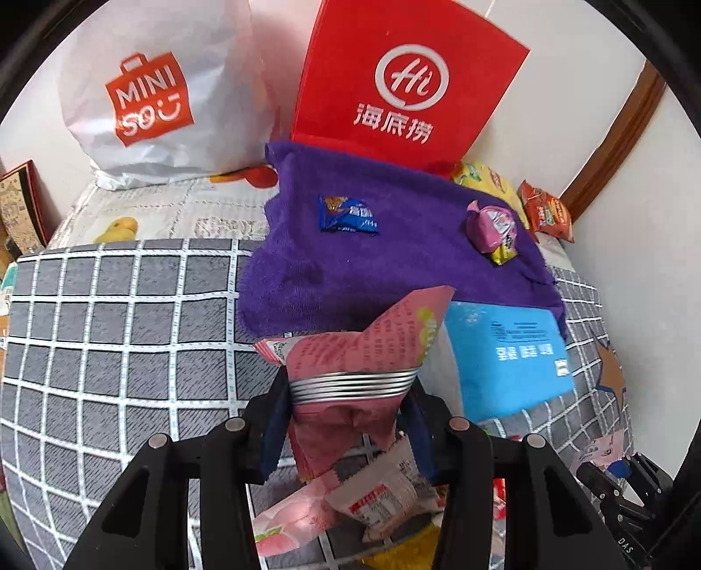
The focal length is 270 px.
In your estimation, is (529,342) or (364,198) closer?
(529,342)

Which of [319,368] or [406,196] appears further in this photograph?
[406,196]

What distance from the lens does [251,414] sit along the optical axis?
0.081 metres

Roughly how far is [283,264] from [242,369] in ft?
0.246

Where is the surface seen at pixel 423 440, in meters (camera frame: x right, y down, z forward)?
(0.025, 0.042, 0.075)

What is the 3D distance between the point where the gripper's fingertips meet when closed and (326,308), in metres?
0.057

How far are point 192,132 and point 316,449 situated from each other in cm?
28.7

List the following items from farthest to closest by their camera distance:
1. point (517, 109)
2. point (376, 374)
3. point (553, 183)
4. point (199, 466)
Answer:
point (553, 183) → point (517, 109) → point (376, 374) → point (199, 466)

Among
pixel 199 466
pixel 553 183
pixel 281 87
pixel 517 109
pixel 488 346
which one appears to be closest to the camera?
pixel 199 466

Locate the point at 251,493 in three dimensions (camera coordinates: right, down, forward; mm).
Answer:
(-58, 115, 129)

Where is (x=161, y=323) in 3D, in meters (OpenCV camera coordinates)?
(-0.134, 0.013, 0.164)

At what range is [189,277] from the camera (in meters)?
0.185

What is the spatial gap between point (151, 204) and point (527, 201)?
662mm

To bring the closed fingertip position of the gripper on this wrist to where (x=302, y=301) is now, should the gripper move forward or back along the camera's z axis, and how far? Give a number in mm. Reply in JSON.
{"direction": "forward", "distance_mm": 37}

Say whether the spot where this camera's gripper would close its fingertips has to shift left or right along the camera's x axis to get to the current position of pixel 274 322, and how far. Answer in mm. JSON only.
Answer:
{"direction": "left", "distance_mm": 47}

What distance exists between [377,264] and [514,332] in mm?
136

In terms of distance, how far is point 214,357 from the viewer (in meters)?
0.164

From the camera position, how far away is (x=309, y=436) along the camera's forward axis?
0.105 meters

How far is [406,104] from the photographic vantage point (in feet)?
0.788

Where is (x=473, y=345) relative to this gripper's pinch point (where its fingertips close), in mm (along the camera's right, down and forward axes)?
(83, -9, 29)

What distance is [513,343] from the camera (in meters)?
0.170

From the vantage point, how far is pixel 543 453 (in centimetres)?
5.4

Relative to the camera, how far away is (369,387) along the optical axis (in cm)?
8.8

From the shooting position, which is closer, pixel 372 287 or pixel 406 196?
pixel 372 287

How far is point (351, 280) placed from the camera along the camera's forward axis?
22.1 centimetres

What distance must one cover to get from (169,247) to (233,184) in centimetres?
11.7

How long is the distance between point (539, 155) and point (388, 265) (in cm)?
50.9
